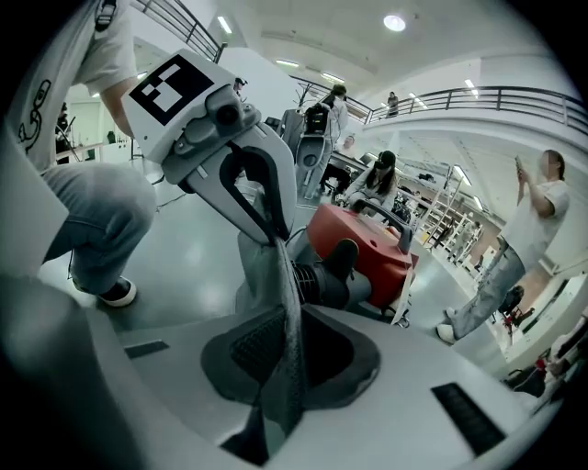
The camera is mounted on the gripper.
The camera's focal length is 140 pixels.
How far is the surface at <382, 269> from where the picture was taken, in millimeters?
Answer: 165mm
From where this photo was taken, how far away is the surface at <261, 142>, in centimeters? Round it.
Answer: 11cm
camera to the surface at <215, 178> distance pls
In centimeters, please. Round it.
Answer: 11cm
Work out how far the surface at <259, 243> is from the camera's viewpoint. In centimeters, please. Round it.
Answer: 13cm
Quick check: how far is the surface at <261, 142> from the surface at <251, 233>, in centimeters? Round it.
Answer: 9cm
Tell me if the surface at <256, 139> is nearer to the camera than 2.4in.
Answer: no
